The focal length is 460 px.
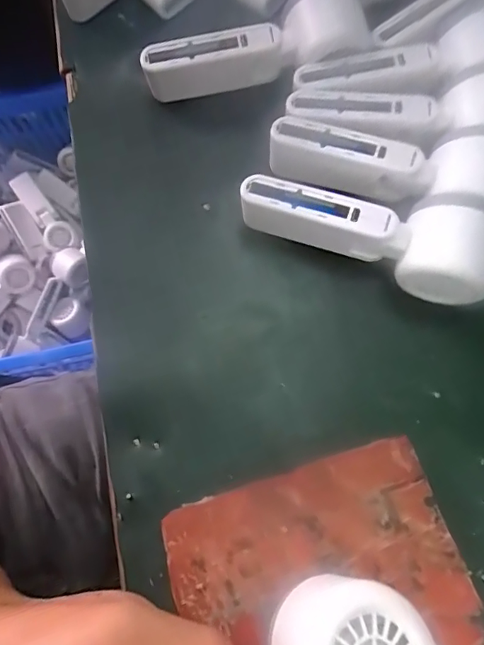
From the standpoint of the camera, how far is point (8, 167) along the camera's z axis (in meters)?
0.824

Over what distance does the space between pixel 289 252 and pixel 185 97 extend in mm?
151

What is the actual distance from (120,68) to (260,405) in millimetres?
286

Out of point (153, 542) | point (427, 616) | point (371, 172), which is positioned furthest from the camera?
point (371, 172)

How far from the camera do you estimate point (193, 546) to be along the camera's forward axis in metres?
0.246

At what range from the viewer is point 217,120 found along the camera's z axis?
37.8 cm

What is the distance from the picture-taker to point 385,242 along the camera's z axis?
29.2 centimetres

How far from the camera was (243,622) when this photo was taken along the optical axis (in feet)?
0.773

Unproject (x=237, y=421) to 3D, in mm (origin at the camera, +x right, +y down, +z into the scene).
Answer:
(-3, 64, 305)

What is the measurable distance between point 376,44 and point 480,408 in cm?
25.9

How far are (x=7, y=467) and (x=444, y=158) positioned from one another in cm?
42.5

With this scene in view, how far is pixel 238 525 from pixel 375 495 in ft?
0.245

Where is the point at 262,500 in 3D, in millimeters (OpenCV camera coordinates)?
(11, 96, 253)

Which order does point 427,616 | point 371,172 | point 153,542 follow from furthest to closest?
point 371,172 > point 153,542 > point 427,616

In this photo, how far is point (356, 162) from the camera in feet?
0.997

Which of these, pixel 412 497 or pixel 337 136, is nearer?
pixel 412 497

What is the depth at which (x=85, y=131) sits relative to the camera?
363 millimetres

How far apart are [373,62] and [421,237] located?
135 mm

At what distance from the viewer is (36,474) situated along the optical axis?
16.20 inches

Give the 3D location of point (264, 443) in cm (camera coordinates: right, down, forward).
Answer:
(1.5, 7.8, 30.2)

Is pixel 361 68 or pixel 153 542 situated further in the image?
pixel 361 68

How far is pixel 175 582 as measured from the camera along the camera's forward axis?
23.9 cm

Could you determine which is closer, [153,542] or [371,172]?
[153,542]
